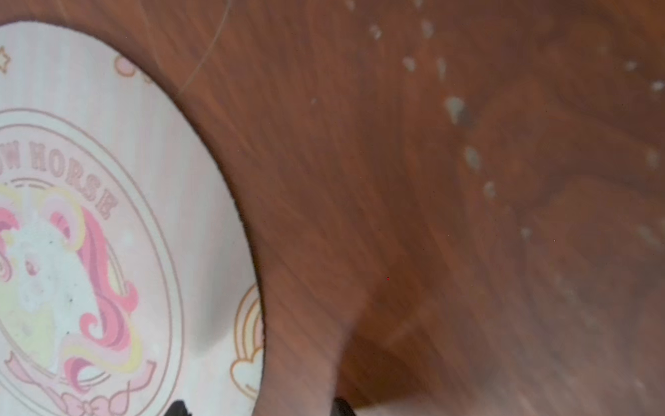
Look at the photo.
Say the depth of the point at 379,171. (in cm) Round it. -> 8
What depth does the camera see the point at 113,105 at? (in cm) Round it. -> 9
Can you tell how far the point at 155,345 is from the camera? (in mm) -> 105
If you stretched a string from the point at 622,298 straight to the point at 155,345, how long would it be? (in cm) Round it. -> 12
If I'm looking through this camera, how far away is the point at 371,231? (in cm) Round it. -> 9
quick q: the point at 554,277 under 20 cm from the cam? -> Yes.
